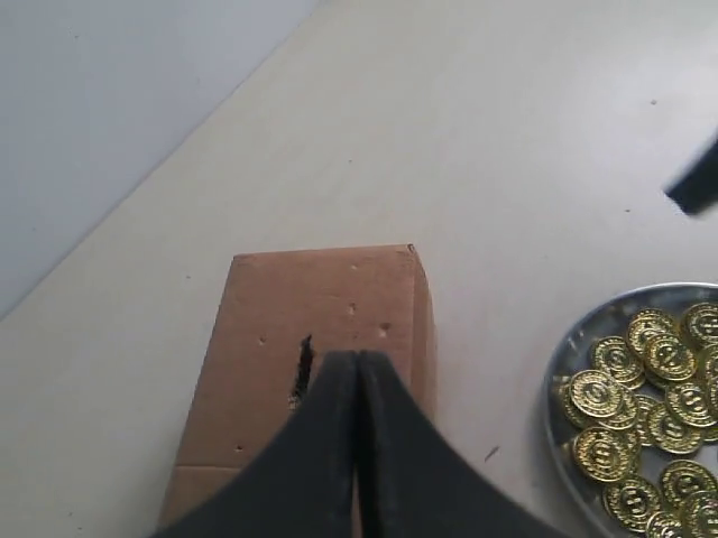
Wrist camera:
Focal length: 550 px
1. I want to know how far the spot at (527, 138) is from the camera. I need it in centimetres. A rough figure will do.
Approximately 56 cm.
2. I want to know how far the box at (338, 304) is from the camera. I need it in centimetres. A rough figure will do.
Approximately 36 cm.
3. I want to know how far the spot at (618, 160) is from the camera. I need it in centimetres. A rough figure will do.
Approximately 51 cm.
4. I want to know how far the spot at (419, 108) is from the camera. I need it in centimetres. A rough figure will do.
Approximately 63 cm.
5. I want to know how far the spot at (333, 44) is from the camera. I need it in centimetres. A rough figure will do.
Approximately 76 cm.
6. I want to know how far the spot at (497, 443) is from the camera. I need it in centimetres. A rough figure will do.
Approximately 38 cm.
7. Would the spot at (605, 348) be more than 20 cm from the camera in this shot? Answer yes or no.
yes
